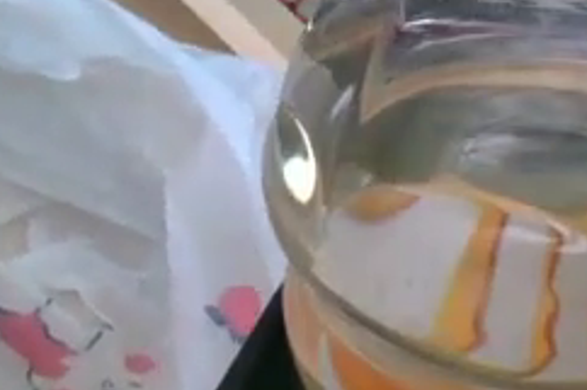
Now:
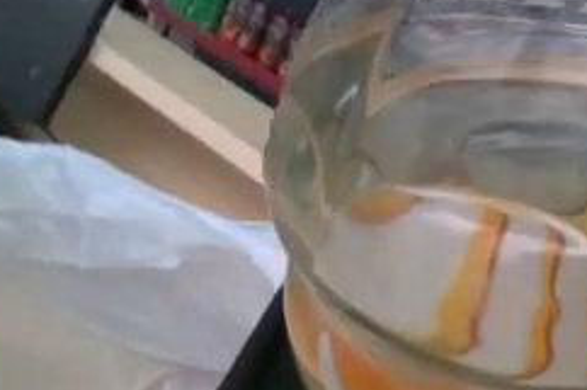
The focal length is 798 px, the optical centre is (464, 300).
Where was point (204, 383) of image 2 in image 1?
[80, 231]
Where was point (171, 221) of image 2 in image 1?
[78, 21]
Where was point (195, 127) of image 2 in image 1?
out of view
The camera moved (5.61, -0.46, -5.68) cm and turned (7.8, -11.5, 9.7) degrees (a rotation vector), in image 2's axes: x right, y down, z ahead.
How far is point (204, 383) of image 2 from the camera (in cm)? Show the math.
Same point in image 1: (80, 231)
Lens distortion: small
Without the rotation = (80, 231) rotated by (-7.8, 11.5, -9.7) degrees = (264, 389)
Disparity in x = 264 - 204 = 60 px
Pixels from centre = 264 - 464 = -200 px
Depth = (focal length * move right - pixels from centre * move ahead) / disparity = (798 * 5.61 - (-200) * (-5.68)) / 60 = (4476.78 - 1136) / 60 = 3340.78 / 60 = 55.7 cm
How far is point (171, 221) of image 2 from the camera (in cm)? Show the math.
Same point in image 1: (78, 21)
Lens distortion: small
Without the rotation = (78, 21) rotated by (-7.8, 11.5, -9.7) degrees = (241, 202)
Disparity in x = 241 - 171 = 70 px
Pixels from centre = 241 - 464 = -223 px
Depth = (focal length * move right - pixels from centre * move ahead) / disparity = (798 * 5.61 - (-223) * (-5.68)) / 70 = (4476.78 - 1266.64) / 70 = 3210.14 / 70 = 45.9 cm
